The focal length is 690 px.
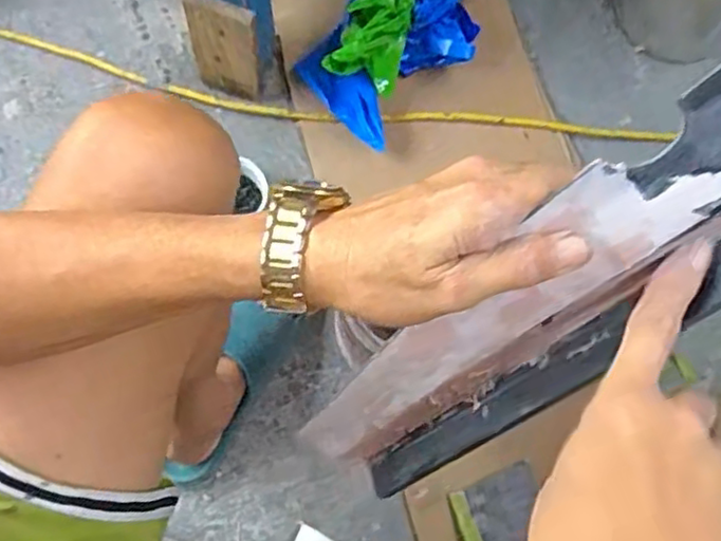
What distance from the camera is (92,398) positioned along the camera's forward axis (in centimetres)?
43.8

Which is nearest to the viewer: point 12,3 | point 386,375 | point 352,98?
point 386,375

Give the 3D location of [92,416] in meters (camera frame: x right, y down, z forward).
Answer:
(-0.171, 0.094, 0.439)

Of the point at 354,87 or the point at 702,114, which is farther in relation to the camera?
the point at 354,87

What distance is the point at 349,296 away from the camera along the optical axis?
293 millimetres

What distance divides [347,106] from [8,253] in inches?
23.79

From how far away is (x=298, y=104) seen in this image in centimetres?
89.2

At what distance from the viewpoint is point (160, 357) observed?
0.445m

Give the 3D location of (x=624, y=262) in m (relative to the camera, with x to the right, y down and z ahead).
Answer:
(0.112, -0.003, 0.293)

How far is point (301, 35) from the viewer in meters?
0.952

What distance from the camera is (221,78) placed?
0.872 meters

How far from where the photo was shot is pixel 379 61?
86.2cm

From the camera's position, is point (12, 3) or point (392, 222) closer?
point (392, 222)

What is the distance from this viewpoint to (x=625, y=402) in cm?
25.7

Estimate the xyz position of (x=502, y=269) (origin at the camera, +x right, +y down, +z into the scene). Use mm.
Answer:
(57, 0, 276)

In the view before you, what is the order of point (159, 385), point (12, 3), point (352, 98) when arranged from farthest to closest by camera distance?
point (12, 3) → point (352, 98) → point (159, 385)

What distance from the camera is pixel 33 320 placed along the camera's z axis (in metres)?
0.326

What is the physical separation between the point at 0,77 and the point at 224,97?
0.297 m

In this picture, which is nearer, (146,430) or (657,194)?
(657,194)

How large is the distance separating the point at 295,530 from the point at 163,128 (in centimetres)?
52.5

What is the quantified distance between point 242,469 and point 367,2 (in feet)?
1.861

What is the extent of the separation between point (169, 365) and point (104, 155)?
14.8cm
